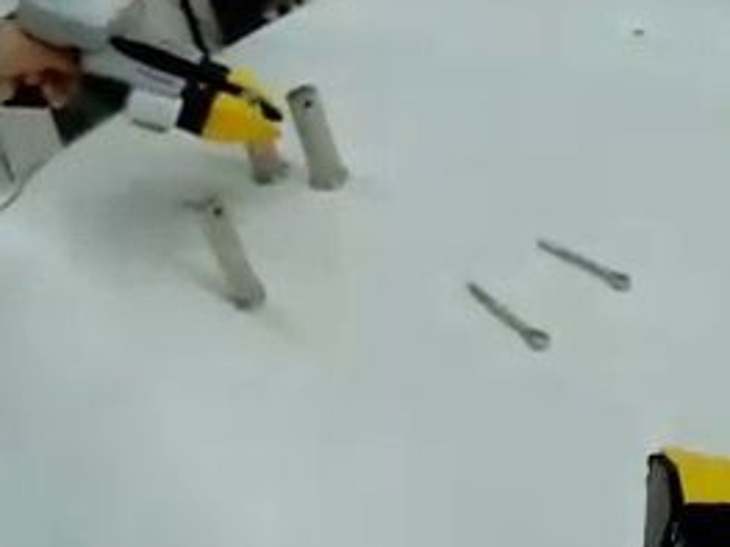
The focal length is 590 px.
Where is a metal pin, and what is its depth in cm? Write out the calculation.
Pixel: (326, 162)
Opposite edges: (299, 90), (332, 188)
Apparent size = sqrt((332 - 299)^2 + (188 - 90)^2) = 103 px
Actual size ≈ 6.7 cm
Depth = focal length * actual size / apparent size = 590 * 6.7 / 103 = 38.4 cm
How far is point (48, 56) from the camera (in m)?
0.335
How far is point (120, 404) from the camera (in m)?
0.267
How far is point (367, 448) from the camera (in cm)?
21.0
